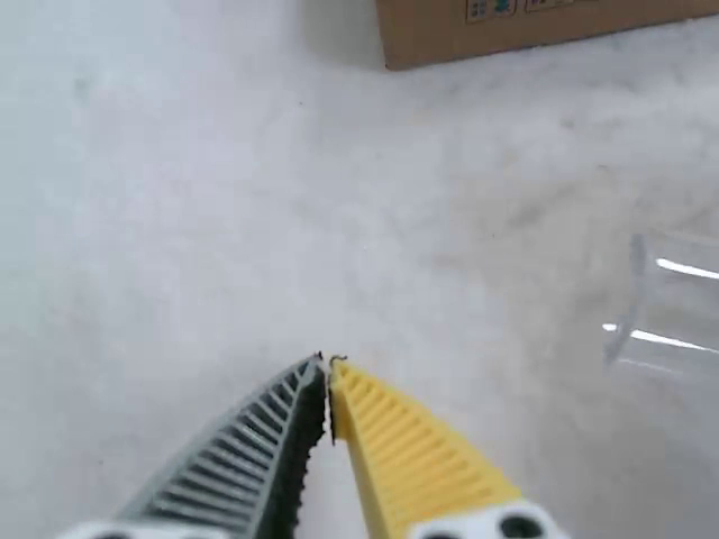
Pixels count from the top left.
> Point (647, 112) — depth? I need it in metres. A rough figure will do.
0.20 m
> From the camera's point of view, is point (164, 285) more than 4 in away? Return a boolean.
true
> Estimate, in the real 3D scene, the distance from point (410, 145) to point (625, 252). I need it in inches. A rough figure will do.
4 in
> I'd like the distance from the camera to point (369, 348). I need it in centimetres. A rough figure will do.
18 cm
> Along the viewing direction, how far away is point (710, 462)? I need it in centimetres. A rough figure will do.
15 cm
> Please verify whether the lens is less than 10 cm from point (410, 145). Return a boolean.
false
